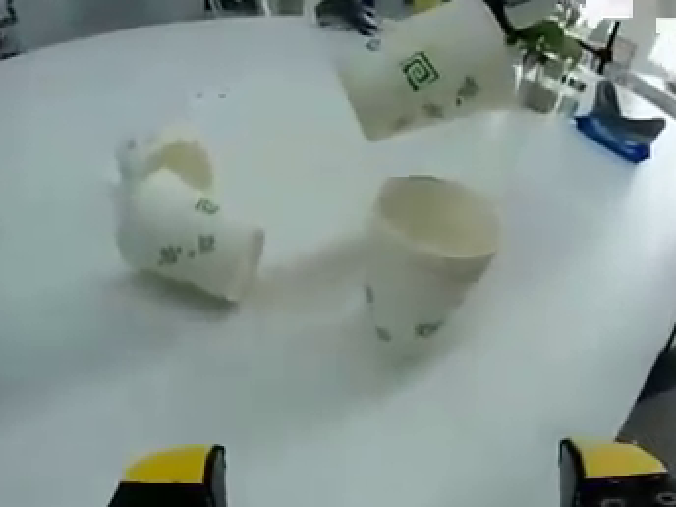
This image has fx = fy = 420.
width of the paper cup @ <419, 295>? I need it in inches. Round it.
3
Let me know the length of the paper cup @ <419, 295>. I need it in inches. Round it.
4
